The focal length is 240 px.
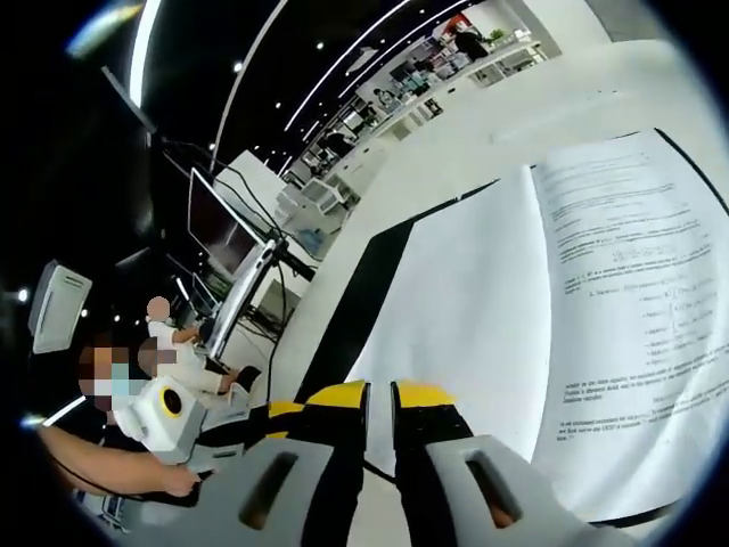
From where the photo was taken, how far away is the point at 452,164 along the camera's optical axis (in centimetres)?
38.4

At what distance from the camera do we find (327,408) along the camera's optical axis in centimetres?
7.8

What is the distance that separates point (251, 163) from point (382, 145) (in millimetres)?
3104

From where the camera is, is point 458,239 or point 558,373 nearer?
point 558,373

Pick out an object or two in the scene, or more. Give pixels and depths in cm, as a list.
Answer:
- blank page [467,298]: 18.2 cm

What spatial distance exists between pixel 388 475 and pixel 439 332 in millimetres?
120

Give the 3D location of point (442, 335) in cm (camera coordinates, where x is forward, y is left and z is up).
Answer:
(17.9, -5.3, -4.5)

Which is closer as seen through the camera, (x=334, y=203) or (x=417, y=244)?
(x=417, y=244)

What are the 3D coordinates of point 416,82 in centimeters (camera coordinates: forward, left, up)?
(395.5, -93.4, 433.0)

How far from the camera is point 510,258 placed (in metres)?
0.166

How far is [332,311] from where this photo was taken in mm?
372

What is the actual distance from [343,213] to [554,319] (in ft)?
10.592

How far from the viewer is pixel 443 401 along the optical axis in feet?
0.277

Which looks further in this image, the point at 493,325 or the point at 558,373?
the point at 493,325

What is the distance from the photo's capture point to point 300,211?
3.523 metres

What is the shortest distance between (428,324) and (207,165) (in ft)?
15.293

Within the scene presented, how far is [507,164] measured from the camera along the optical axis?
10.12 inches

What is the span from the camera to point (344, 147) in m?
4.254
